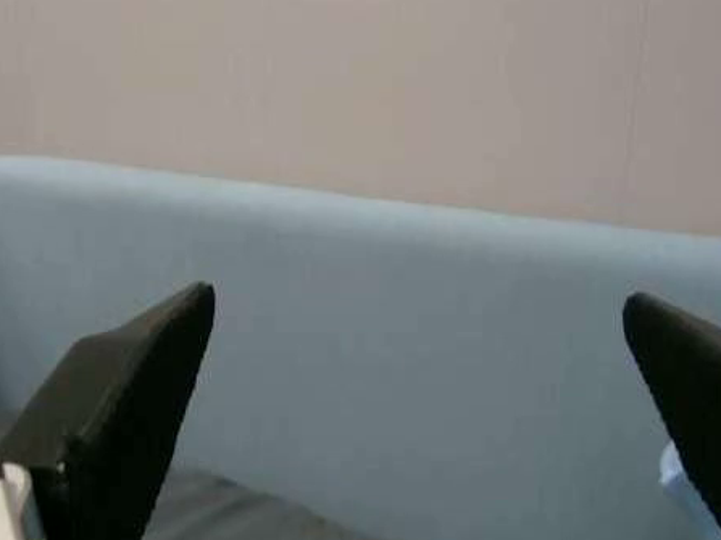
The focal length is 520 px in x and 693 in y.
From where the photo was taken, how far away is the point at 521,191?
522mm

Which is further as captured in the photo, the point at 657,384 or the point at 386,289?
the point at 386,289

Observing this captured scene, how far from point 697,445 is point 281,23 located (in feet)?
1.842

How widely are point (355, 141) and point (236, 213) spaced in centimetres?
14.9

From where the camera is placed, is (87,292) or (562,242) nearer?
(562,242)

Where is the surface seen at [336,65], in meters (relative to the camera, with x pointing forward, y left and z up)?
(0.572, 0.026, 0.164)

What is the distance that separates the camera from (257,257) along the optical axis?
0.489 metres

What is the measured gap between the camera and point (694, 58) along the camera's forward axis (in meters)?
0.464

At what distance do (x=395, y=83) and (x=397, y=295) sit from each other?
0.194 meters

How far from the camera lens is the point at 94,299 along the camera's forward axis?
0.558 meters

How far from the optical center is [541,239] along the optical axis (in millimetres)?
412

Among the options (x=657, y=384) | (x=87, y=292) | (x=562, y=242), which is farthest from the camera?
(x=87, y=292)

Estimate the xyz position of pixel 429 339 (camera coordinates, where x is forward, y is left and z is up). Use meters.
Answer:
(0.443, -0.059, -0.045)

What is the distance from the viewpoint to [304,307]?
0.476m

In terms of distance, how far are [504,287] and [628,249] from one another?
0.310 feet

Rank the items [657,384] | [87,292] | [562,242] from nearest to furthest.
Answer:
[657,384], [562,242], [87,292]

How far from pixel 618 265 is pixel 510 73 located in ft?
0.639

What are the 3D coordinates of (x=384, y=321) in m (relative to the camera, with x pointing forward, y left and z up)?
(0.453, -0.021, -0.034)

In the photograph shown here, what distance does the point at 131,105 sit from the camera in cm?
66.2

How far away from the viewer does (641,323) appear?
0.386 feet

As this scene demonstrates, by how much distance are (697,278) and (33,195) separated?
646 millimetres

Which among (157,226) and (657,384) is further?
(157,226)

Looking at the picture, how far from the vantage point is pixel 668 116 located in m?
0.475
